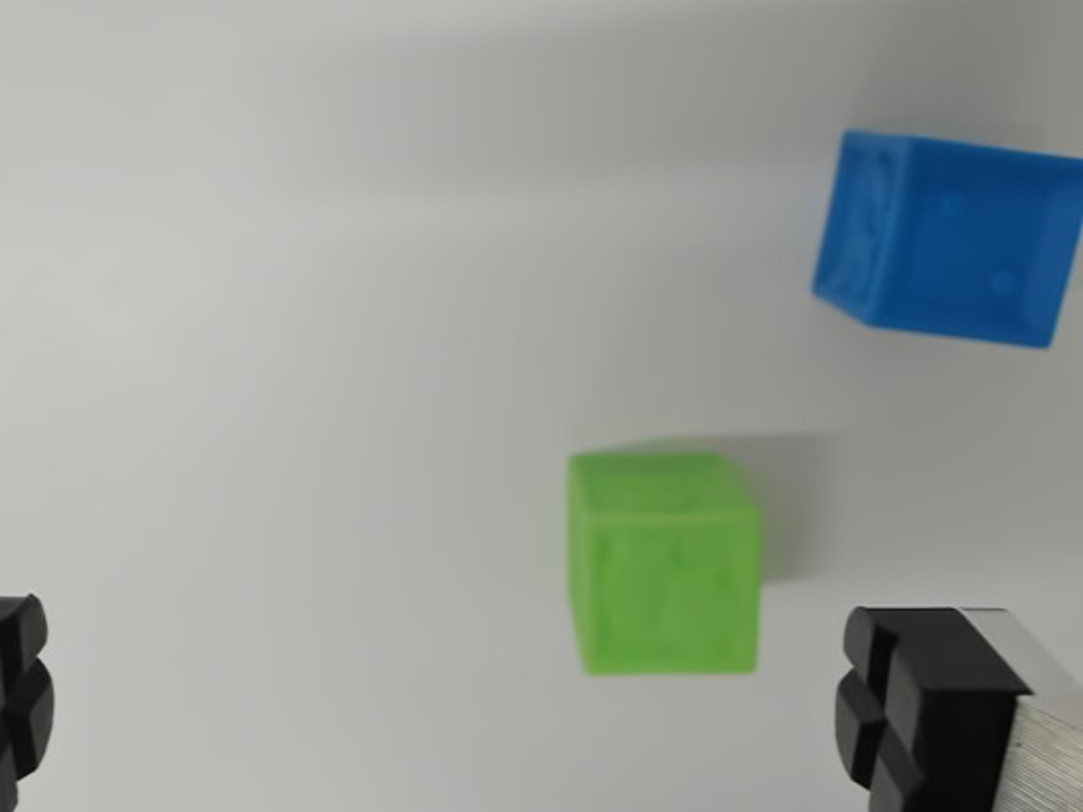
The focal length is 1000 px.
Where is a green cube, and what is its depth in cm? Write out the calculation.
Position in the image: (661, 568)
Endpoints: (664, 451), (664, 672)
Size in the image = 672 - 451 = 221 px
True size ~ 7.4 cm
Distance = focal length * true size / size in the image = 1000 * 7.4 / 221 = 33.5 cm
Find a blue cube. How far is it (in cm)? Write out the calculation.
Position in the image: (947, 238)
Endpoints: (935, 334), (963, 142)
Size in the image = sqrt((963 - 935)**2 + (334 - 142)**2) = 194 px
True size ~ 5.3 cm
Distance = focal length * true size / size in the image = 1000 * 5.3 / 194 = 27.3 cm
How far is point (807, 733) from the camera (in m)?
0.38
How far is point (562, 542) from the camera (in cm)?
36.1
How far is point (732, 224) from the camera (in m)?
0.33
